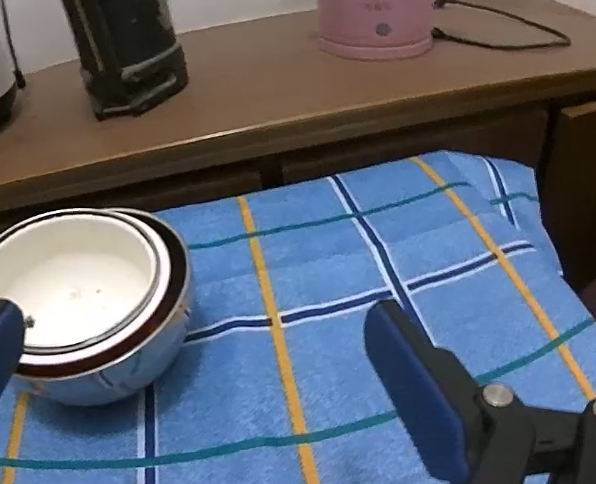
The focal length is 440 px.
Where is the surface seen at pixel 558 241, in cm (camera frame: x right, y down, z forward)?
(38.6, 1.3, 56.0)

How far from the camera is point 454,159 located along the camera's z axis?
0.385 metres

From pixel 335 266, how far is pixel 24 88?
1.791ft

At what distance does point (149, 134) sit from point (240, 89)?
0.370 feet

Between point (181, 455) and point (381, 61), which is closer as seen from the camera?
point (181, 455)

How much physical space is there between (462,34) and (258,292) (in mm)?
457

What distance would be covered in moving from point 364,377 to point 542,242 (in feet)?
0.730

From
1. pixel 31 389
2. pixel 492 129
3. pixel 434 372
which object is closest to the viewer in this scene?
pixel 434 372

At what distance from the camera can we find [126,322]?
7.47 inches

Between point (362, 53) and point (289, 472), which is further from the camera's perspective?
point (362, 53)

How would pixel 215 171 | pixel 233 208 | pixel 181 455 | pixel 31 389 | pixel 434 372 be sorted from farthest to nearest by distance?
pixel 215 171
pixel 233 208
pixel 181 455
pixel 31 389
pixel 434 372

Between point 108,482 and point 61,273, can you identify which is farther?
point 61,273

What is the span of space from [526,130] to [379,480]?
0.413 m

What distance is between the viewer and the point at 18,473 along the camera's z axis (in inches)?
7.11

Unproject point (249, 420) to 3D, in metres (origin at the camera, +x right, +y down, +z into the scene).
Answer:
(-0.021, 0.093, 0.215)

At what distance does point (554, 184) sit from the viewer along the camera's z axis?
50.3cm

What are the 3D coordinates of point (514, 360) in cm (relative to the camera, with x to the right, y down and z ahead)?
(13.0, 7.1, 22.9)

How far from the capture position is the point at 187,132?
35.9cm

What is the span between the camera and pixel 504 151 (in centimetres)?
45.3

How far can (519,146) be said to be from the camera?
0.457 m

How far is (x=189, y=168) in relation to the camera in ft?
1.182

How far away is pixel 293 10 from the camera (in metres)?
0.673

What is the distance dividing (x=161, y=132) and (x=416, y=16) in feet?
1.033
